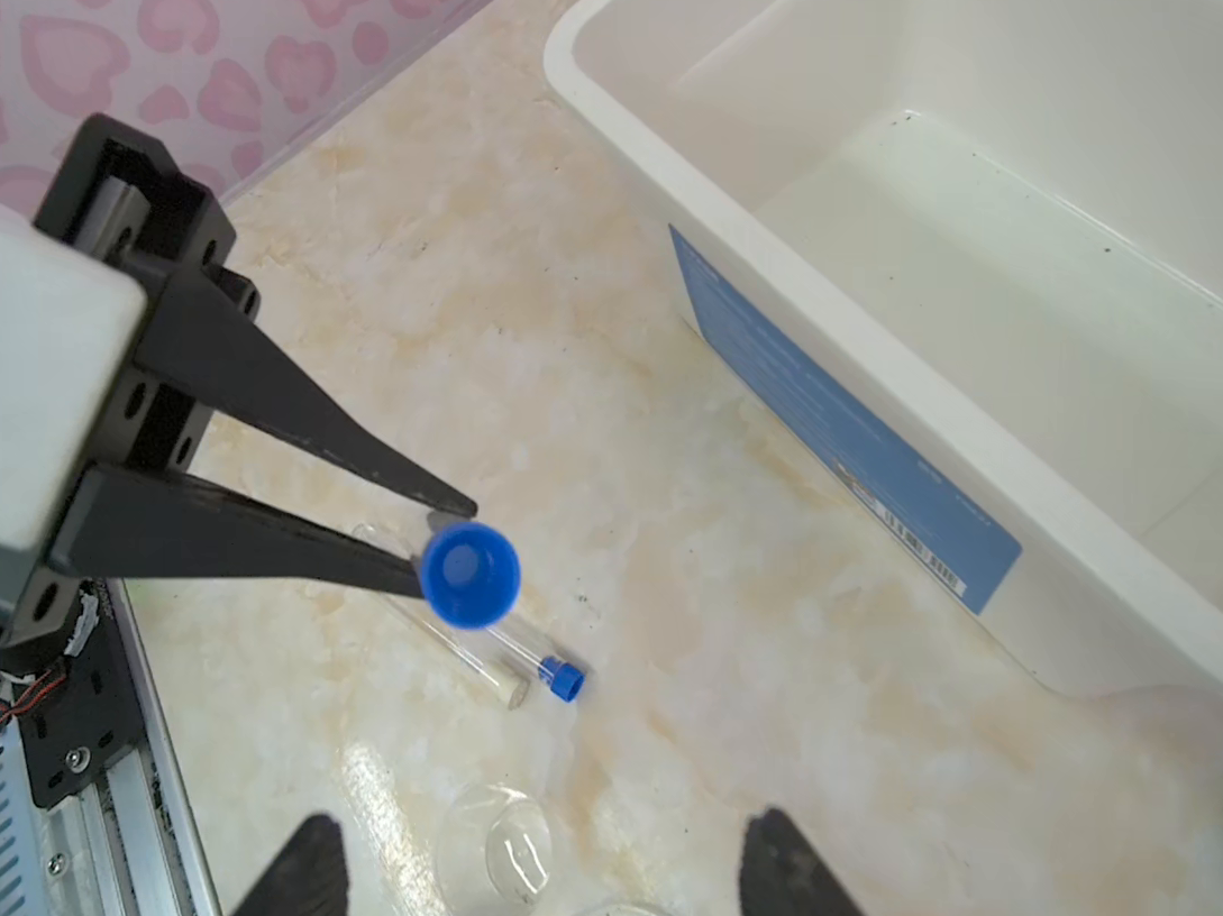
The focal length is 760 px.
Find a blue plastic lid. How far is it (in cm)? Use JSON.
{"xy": [469, 560], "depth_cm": 12.5}
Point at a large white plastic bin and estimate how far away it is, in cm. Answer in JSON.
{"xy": [1106, 98], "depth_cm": 34.8}
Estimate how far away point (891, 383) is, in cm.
21.3
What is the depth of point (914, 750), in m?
0.322
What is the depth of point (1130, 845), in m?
0.288
